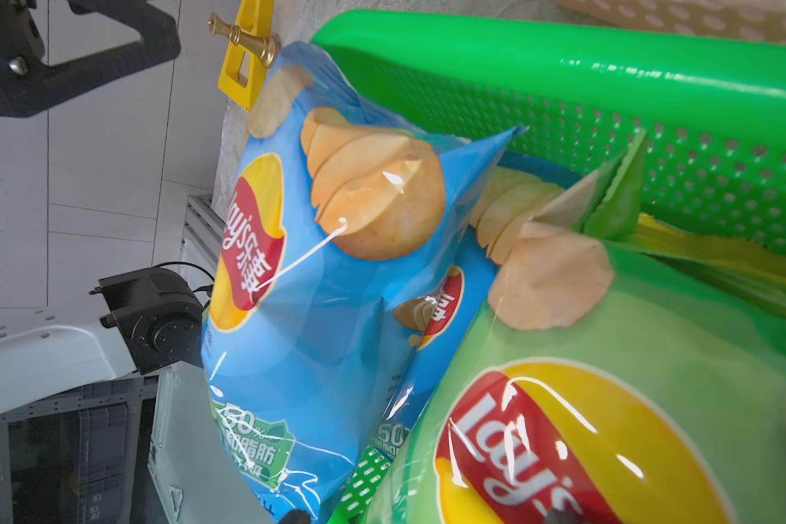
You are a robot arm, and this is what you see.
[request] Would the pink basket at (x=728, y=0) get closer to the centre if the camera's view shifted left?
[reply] no
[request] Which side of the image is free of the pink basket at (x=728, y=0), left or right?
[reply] left
